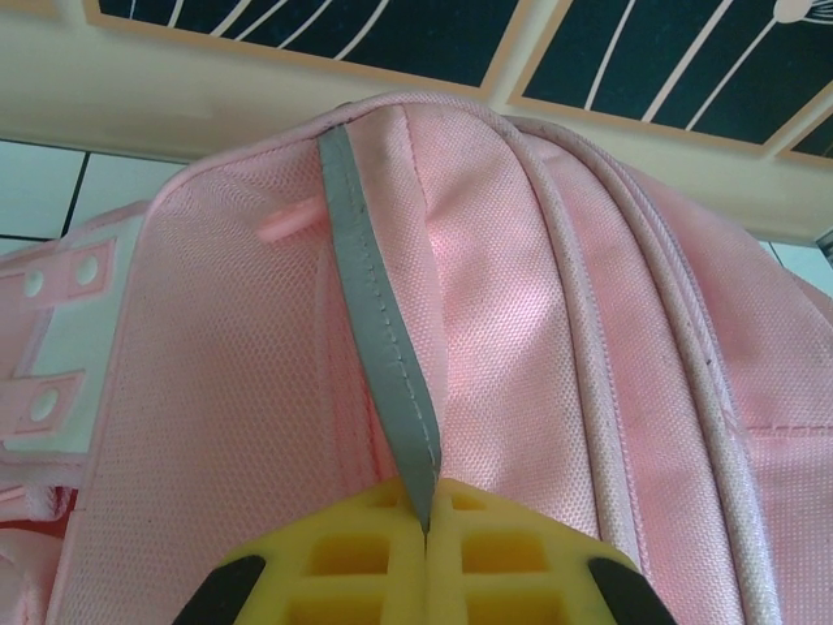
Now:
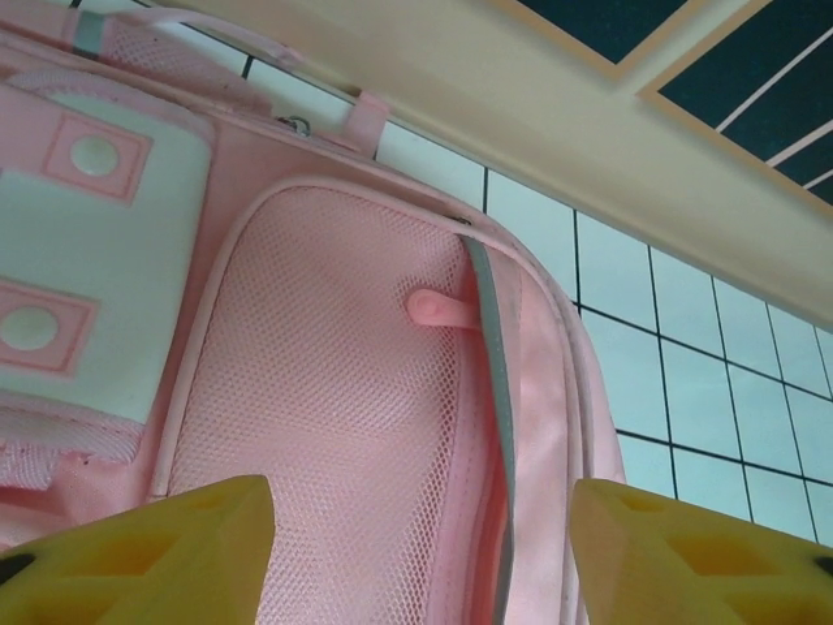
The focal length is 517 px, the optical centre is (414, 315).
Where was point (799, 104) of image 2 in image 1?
[638, 70]
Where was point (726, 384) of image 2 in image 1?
hidden
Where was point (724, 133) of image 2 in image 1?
[593, 109]
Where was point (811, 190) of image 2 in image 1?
[694, 130]
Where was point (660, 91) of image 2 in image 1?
[523, 95]
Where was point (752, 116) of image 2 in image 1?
[607, 90]
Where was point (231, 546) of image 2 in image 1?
on the gripper
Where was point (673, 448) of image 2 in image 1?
hidden
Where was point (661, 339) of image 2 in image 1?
hidden
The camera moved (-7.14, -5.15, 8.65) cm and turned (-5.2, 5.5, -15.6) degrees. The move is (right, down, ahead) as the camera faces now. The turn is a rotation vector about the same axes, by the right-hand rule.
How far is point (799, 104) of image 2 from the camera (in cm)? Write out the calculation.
In image 1: (638, 70)
Lens distortion: small
Without the rotation = (638, 70) rotated by (5.2, -5.5, 15.6) degrees = (653, 87)
Parallax in x = 653 - 799 = -146 px
Pixels from centre = 653 - 414 = 239 px
Depth = (focal length * move right - pixels from centre * move ahead) / parallax = (517 * (-7.14) - 239 * 8.65) / (-146) = (-3691.38 - 2067.35) / (-146) = -5758.73 / (-146) = 39.4 cm
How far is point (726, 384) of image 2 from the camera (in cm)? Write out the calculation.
In image 1: hidden, so can't triangulate
Depth by eye ≈ 50.2 cm
